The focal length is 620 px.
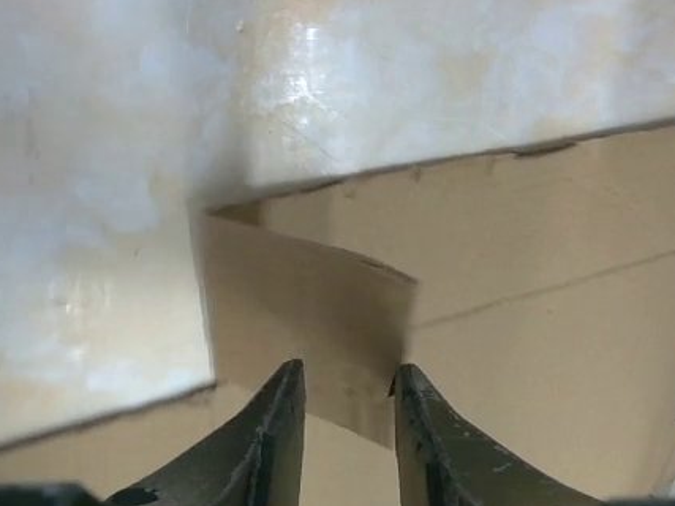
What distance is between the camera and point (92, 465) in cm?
17.9

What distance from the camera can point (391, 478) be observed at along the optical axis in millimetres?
245

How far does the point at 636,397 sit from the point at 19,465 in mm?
276

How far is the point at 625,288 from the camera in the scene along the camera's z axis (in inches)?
10.14

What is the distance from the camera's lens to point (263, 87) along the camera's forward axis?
0.154 metres

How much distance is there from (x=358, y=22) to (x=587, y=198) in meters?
0.113

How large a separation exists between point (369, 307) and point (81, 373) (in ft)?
0.269

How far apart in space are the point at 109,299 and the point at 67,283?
1.1 cm

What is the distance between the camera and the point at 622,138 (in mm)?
216

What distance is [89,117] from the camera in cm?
14.0

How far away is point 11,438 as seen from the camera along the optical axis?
16.5 cm

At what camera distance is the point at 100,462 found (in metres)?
0.181

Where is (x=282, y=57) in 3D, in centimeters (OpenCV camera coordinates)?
(-1.3, -4.7, 15.3)

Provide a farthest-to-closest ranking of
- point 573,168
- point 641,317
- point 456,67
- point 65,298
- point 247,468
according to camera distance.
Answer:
point 641,317 > point 573,168 > point 456,67 > point 65,298 > point 247,468

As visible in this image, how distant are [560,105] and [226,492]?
0.552 ft

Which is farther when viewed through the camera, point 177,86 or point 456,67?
point 456,67

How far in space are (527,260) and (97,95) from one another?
15.2 cm

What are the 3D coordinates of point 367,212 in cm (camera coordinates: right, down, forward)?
(0.9, -1.2, 18.3)

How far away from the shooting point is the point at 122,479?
7.35 inches

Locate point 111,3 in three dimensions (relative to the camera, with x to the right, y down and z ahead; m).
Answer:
(-0.047, -0.052, 0.133)

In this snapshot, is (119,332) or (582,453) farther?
(582,453)

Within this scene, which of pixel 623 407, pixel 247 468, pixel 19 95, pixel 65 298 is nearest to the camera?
pixel 247 468

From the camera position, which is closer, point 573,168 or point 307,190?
point 307,190
